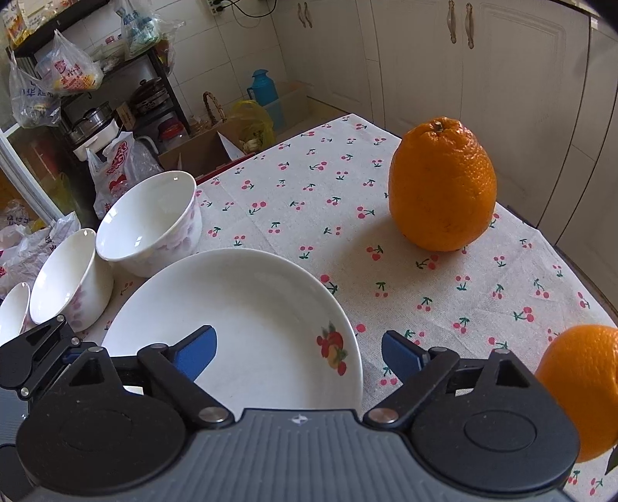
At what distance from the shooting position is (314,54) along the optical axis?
1.164 meters

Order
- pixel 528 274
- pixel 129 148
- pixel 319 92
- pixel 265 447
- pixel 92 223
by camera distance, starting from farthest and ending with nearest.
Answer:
1. pixel 319 92
2. pixel 92 223
3. pixel 129 148
4. pixel 528 274
5. pixel 265 447

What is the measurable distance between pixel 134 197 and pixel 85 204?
1.216 meters

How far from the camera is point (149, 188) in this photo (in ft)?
0.848

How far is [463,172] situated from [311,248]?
128 millimetres

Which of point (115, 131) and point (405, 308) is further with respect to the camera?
point (115, 131)

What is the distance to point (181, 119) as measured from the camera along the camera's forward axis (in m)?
1.152

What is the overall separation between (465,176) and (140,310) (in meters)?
0.239

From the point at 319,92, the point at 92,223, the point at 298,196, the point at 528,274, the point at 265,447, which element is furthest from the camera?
the point at 319,92

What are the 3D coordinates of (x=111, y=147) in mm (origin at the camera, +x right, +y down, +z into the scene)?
(-709, -442, 847)

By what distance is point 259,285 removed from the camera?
0.192 meters

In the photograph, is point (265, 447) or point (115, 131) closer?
point (265, 447)

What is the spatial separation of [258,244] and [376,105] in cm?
112.1

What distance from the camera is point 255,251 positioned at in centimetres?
18.9

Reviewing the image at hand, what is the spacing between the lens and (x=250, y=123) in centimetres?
113.6

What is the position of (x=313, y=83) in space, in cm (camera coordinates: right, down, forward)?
(7.7, -100.6, 136.7)

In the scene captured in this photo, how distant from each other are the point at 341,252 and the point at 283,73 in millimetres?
1758

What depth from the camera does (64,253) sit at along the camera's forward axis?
9.41 inches

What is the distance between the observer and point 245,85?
4.790 feet

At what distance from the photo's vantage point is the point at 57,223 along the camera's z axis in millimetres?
620

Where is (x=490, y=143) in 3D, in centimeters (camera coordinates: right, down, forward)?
(58.1, -37.0, 67.8)

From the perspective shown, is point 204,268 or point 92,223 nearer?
point 204,268

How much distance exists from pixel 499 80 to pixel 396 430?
0.872m
